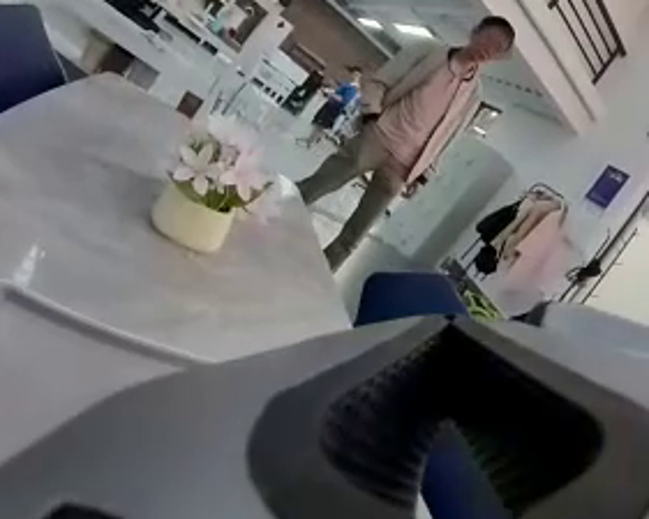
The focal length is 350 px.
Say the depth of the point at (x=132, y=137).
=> 72 centimeters
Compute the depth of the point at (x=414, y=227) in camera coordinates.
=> 403 centimeters
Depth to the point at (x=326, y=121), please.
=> 507 centimeters
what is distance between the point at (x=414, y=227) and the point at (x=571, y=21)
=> 296 centimeters
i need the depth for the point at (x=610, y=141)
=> 254 centimeters
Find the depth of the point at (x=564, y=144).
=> 298 centimeters
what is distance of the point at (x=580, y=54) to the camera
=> 258 centimeters
